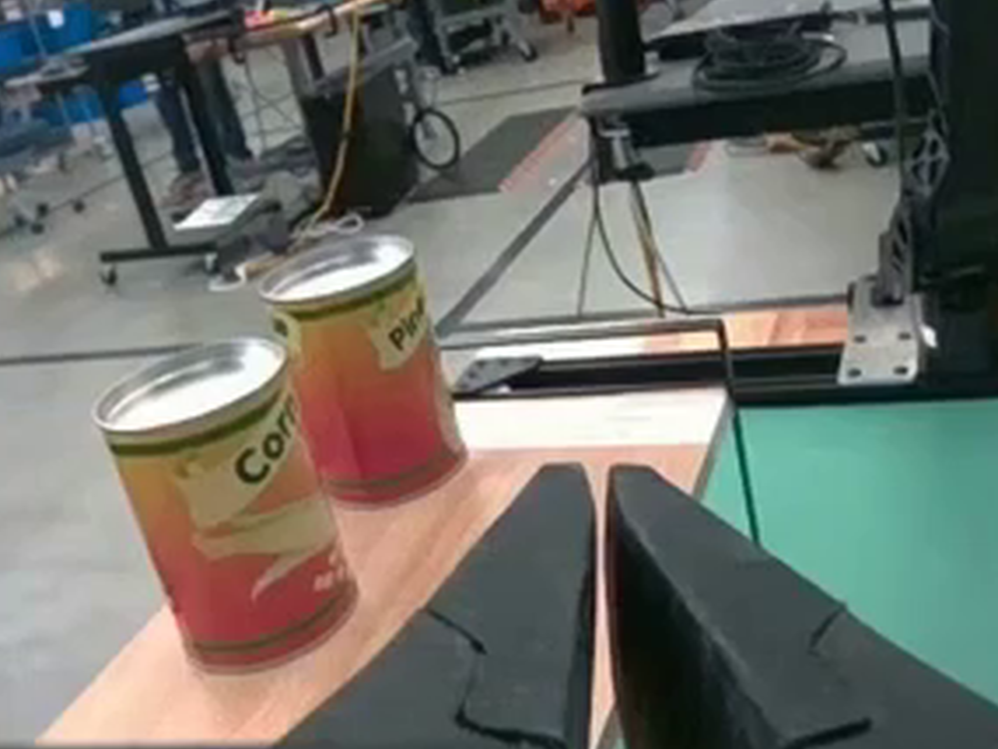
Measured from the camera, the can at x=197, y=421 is 36.3 centimetres away.
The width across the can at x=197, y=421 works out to 6.1 centimetres.
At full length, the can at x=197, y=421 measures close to 11.4 centimetres.
